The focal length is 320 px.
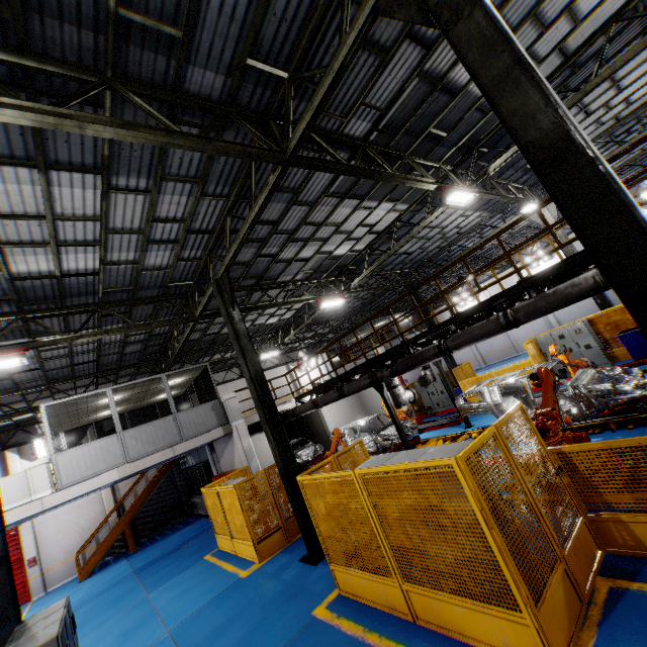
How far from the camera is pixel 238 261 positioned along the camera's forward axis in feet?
38.4

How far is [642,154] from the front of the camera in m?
19.0

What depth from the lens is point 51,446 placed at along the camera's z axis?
11070mm

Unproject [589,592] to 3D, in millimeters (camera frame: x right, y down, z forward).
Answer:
(3316, 3354, 4027)

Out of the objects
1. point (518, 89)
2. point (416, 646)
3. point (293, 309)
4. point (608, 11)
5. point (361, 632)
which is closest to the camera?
point (518, 89)

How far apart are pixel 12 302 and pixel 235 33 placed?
901 cm

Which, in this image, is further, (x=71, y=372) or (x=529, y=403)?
(x=71, y=372)

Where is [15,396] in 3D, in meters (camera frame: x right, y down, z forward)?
(-14.27, 3.40, 15.00)

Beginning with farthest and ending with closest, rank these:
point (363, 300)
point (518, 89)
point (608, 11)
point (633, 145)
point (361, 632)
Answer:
point (363, 300) → point (608, 11) → point (633, 145) → point (361, 632) → point (518, 89)

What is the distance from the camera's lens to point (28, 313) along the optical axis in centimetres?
942

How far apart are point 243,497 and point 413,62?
1200 cm

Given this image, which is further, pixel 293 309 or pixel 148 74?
pixel 293 309

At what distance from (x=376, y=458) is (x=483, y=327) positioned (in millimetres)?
4648

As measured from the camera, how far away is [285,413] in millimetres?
16641

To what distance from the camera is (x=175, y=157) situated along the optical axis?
6719 mm

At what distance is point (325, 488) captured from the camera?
6039 millimetres

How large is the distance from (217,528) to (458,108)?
51.6 feet

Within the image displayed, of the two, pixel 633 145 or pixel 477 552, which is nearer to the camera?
pixel 477 552

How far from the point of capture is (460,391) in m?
18.0

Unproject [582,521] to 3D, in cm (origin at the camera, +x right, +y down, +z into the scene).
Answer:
(368, 280, 459)

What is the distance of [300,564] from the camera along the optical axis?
8.12 metres

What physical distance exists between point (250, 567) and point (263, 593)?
205 cm

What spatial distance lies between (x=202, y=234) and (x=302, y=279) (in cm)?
697
